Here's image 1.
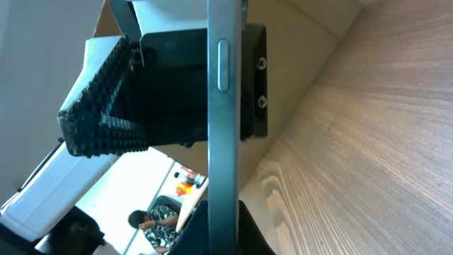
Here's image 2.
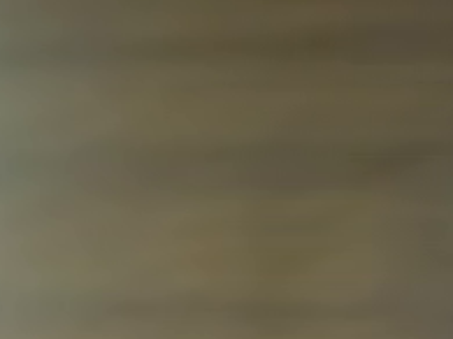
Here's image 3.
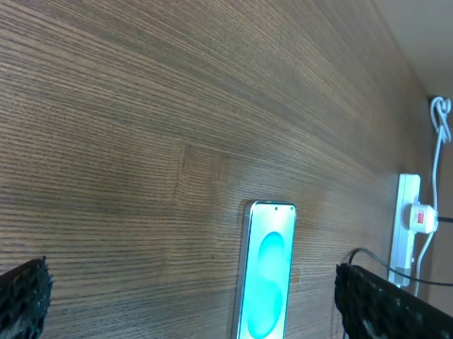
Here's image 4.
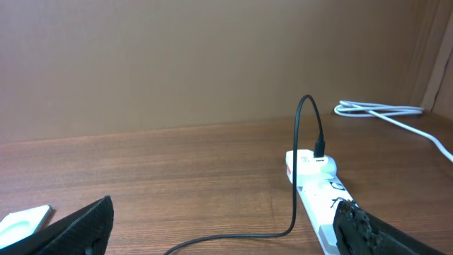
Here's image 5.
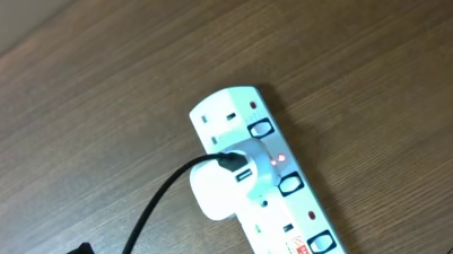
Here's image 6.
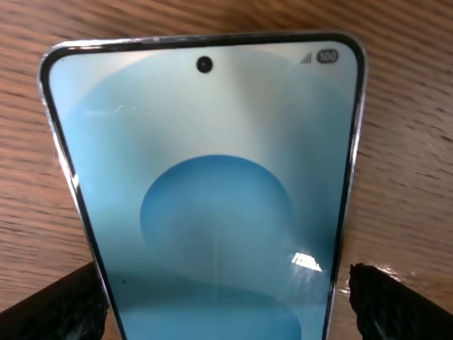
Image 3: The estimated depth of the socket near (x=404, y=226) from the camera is 58 centimeters.
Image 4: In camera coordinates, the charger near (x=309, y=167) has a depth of 34 centimeters.
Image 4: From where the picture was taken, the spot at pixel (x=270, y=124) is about 61 centimeters away.
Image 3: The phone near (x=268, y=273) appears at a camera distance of 27 centimeters.
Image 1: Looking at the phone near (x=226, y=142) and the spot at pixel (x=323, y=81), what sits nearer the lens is the phone near (x=226, y=142).
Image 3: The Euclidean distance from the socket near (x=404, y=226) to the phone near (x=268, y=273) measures 42 centimeters.
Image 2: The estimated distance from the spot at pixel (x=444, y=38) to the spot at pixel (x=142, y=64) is 12 centimeters.
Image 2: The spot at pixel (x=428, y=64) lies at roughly 31 centimeters from the camera.
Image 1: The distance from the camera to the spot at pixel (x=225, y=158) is 6 centimeters.
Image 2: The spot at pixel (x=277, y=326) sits 31 centimeters from the camera.
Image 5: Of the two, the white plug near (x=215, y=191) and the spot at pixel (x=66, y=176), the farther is the spot at pixel (x=66, y=176).
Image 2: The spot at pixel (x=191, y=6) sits 31 centimeters from the camera.
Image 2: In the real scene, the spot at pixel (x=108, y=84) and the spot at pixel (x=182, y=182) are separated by 5 centimeters, point to point.
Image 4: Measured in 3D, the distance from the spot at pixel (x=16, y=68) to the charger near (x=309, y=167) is 70 centimeters.
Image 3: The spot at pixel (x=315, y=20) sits 33 centimeters from the camera.
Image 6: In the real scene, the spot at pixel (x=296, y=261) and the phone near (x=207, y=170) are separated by 4 centimeters, point to point.
